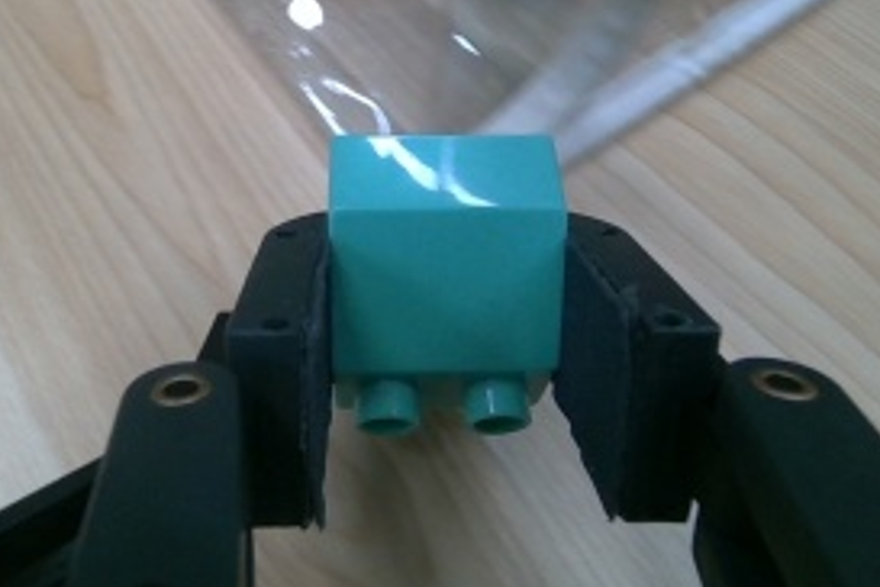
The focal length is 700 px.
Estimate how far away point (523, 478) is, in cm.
12.1
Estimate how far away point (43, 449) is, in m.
0.12
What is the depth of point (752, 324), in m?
0.14
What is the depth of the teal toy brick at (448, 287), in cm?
9.0
